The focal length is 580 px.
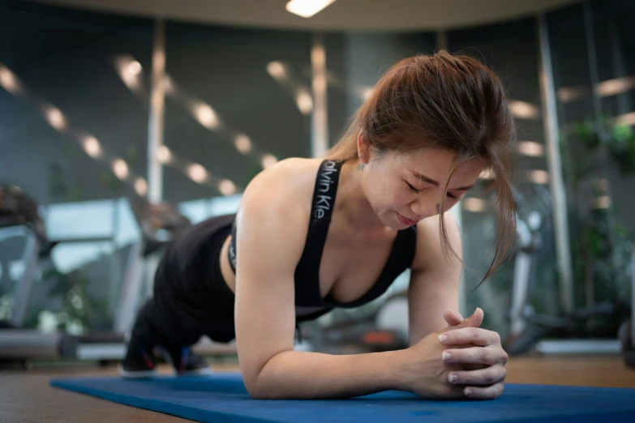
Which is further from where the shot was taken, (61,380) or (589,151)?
(589,151)

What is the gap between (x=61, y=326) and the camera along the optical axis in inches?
196

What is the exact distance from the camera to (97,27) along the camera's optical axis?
18.7 ft

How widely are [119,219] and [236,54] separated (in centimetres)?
205

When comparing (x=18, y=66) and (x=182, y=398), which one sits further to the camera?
(x=18, y=66)

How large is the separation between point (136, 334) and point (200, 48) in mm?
4435

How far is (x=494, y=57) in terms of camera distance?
5.84 metres

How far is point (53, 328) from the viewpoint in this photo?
4.96 m

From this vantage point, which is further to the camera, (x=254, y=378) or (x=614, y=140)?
(x=614, y=140)

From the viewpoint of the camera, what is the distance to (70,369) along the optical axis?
3.66 m

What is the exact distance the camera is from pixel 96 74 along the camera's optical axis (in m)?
5.61

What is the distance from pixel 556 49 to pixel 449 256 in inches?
199

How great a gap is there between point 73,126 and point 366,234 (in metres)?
4.73

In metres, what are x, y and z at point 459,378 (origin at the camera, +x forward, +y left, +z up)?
(0.96, -0.23, -0.27)

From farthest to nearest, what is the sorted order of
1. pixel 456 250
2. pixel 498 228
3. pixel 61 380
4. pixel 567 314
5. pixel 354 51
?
pixel 354 51 → pixel 567 314 → pixel 61 380 → pixel 456 250 → pixel 498 228

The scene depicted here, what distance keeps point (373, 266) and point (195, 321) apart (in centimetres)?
68

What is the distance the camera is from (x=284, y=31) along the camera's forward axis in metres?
6.05

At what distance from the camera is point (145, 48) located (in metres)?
5.80

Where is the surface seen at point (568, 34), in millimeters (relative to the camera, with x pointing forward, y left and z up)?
(5578, -2403, 1694)

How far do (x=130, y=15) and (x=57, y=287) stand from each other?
2.71 meters

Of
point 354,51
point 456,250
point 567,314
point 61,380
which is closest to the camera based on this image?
point 456,250

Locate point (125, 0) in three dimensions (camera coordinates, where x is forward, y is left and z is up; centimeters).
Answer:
(536, 176, 194)

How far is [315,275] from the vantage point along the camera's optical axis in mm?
1242
